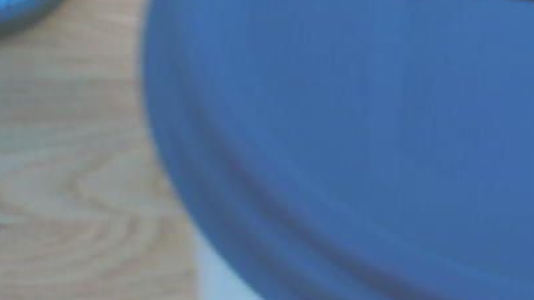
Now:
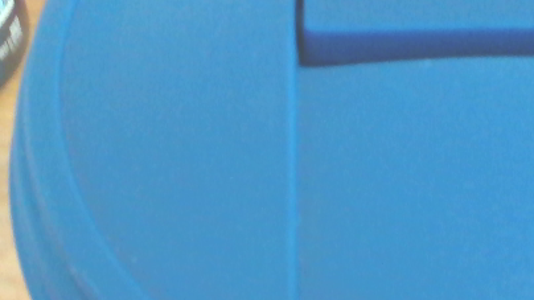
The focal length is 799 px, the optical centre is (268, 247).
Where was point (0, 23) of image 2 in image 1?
out of view
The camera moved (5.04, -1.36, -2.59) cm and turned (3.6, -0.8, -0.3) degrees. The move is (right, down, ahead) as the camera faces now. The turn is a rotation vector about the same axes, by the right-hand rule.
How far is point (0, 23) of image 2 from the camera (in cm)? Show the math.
Same point in image 1: out of view, so can't triangulate
Depth by eye: about 40.1 cm
